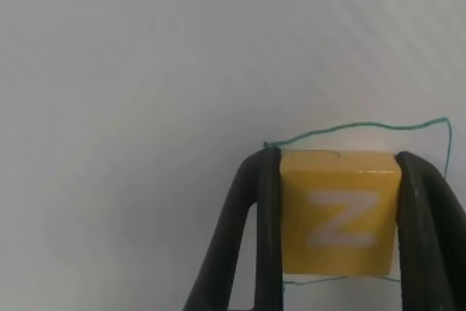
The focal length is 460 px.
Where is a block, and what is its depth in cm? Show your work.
Position in the image: (339, 184)
Edges: (337, 275), (340, 152)
Span in pixels = √((340 − 337)² + (275 − 152)²) = 123 px
True span ≈ 3.3 cm
Distance from the camera = focal length × true span ÷ span in pixels = 460 × 3.3 ÷ 123 = 12.3 cm
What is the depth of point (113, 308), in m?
0.138
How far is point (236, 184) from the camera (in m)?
0.111
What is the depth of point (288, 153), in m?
0.118
